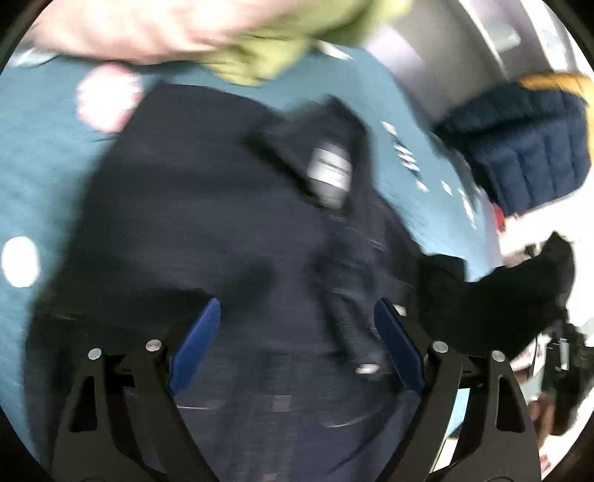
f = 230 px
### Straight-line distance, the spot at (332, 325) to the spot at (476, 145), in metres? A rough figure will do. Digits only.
0.67

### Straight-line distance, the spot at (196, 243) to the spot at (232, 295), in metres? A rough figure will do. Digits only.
0.05

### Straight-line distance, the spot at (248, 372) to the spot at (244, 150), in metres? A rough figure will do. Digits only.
0.19

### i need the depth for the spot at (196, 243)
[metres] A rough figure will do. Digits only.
0.15

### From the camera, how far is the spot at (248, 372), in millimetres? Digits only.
151

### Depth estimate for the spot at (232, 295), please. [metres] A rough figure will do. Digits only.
0.16

